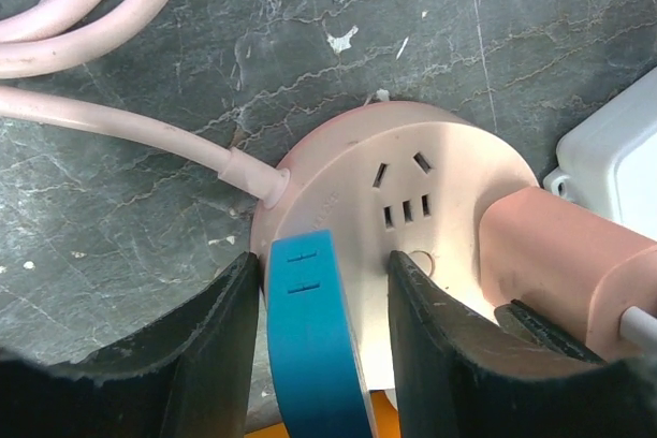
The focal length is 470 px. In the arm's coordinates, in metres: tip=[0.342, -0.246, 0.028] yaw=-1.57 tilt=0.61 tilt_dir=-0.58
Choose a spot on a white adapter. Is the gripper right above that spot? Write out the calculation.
White adapter: pixel (618, 176)
Going straight down, the gripper lands at: (321, 263)
Offset right in the image ≈ 0.121 m
Offset up in the image ≈ 0.016 m
Image right, in the arm's axes = (cos(yaw), sin(yaw)) = (cos(-1.57), sin(-1.57)) = (0.001, -1.000)
Image up, in the arm's axes = (-sin(yaw), cos(yaw)) = (1.000, 0.001)
Move = offset right × image right + offset up × image up = 0.121 × (0.001, -1.000) + 0.016 × (1.000, 0.001) = (0.016, -0.121) m
New position = tip + move = (0.342, -0.246) + (0.016, -0.121) = (0.358, -0.367) m
Length of the move = √(0.016² + (-0.121)²) = 0.122 m
Lined up (within 0.02 m)? 0.122 ≥ 0.02, so no
